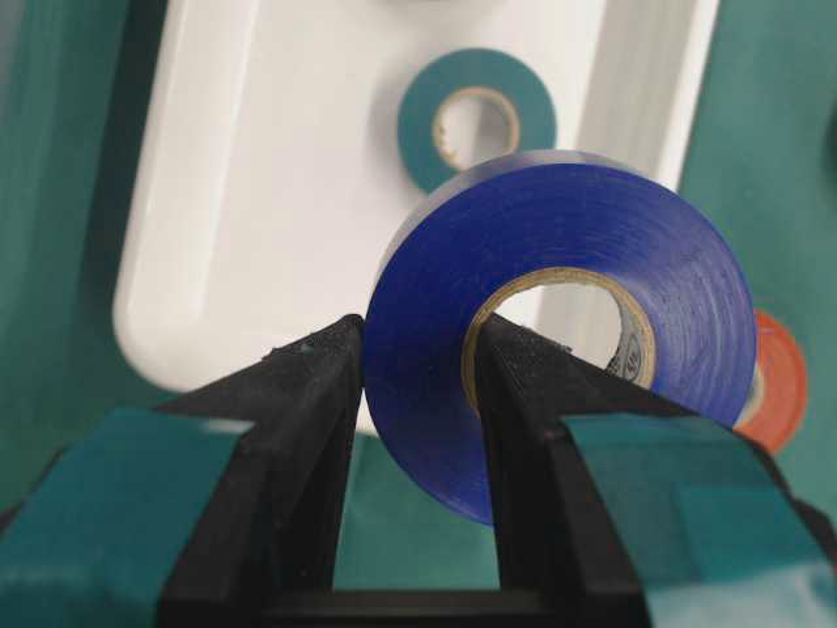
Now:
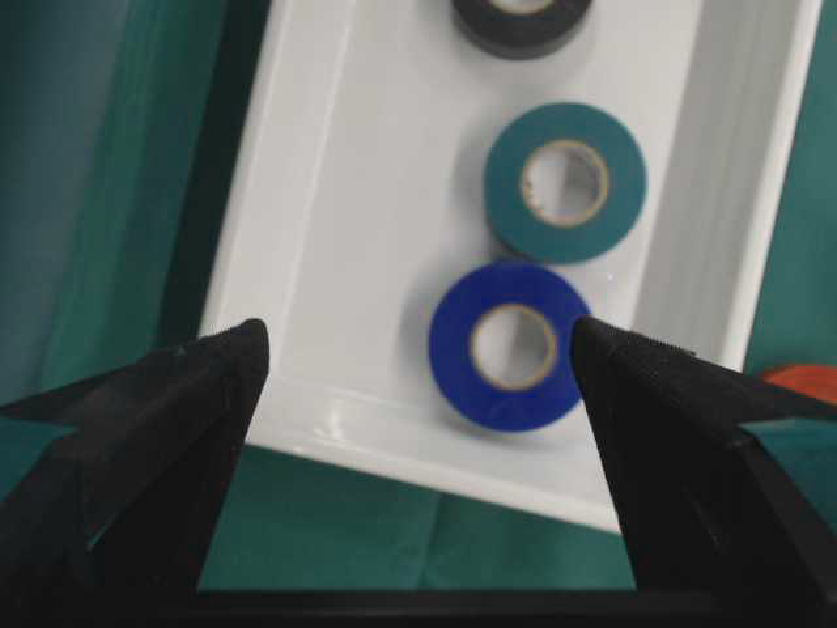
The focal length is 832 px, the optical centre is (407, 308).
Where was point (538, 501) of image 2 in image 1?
hidden
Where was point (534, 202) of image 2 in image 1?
[447, 148]
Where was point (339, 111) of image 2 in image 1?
[252, 59]
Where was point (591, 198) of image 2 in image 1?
[504, 145]
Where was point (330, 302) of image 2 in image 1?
[250, 252]
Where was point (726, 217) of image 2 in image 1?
[632, 162]
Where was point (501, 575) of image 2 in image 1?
[424, 508]
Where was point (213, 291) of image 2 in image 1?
[129, 244]
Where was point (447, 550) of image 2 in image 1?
[372, 487]
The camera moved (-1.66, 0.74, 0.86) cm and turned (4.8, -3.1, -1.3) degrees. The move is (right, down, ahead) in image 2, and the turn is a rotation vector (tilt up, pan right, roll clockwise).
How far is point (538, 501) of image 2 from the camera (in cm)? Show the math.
In image 1: hidden, so can't triangulate
Estimated depth: about 34.1 cm
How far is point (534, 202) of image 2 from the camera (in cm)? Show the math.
In image 1: (447, 148)
Lens distortion: small
Without the rotation = (447, 148) rotated by (-4.8, 3.1, 1.3) degrees = (494, 220)
Parallax in x = 494 - 534 = -40 px
Pixels from centre = 494 - 407 = 87 px
Depth = (focal length * move right - pixels from centre * move ahead) / parallax = (832 * (-1.66) - 87 * 0.86) / (-40) = (-1381.12 - 74.82) / (-40) = -1455.94 / (-40) = 36.4 cm
